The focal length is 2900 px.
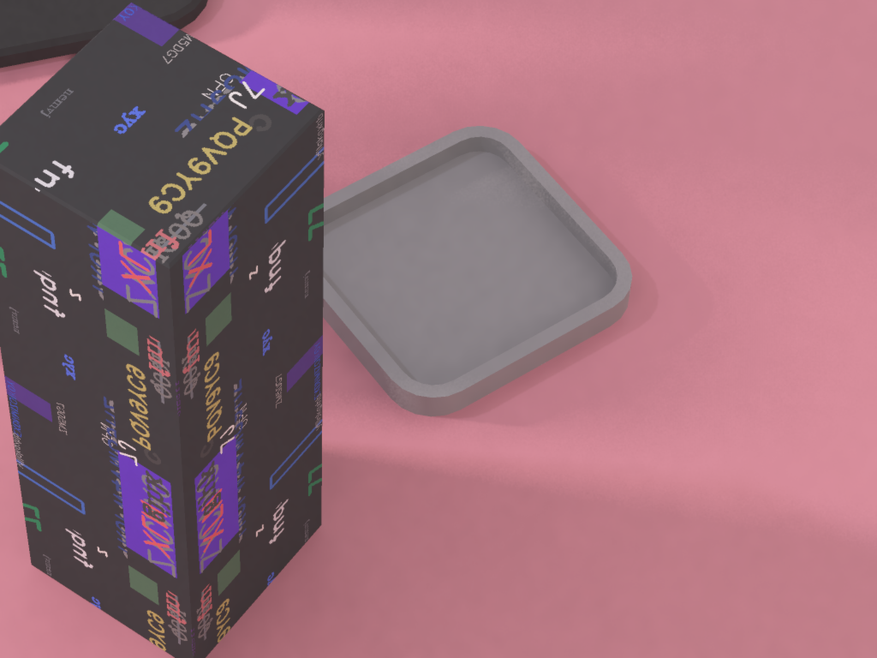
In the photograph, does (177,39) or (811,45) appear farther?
(811,45)

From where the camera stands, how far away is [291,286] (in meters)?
0.83

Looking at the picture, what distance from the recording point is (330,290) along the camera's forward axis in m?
0.99

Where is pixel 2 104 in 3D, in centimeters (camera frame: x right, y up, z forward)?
(-15.9, 8.2, 105.5)

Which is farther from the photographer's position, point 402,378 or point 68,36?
point 68,36

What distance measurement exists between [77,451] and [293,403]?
6.6cm

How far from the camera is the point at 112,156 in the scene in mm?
772

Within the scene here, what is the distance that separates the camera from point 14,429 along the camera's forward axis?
34.44 inches

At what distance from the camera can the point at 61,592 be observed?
0.93 meters

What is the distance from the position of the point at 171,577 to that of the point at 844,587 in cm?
22.3

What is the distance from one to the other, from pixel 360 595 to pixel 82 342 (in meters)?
0.17

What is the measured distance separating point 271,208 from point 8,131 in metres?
0.07

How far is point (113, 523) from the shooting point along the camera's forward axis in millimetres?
878

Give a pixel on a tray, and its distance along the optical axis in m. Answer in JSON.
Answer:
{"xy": [464, 271], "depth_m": 1.013}

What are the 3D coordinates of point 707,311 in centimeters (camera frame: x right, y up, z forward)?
(9.4, 0.6, 101.0)

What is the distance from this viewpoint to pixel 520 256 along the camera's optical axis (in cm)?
101.7

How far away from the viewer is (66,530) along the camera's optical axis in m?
0.90

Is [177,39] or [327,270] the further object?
[327,270]
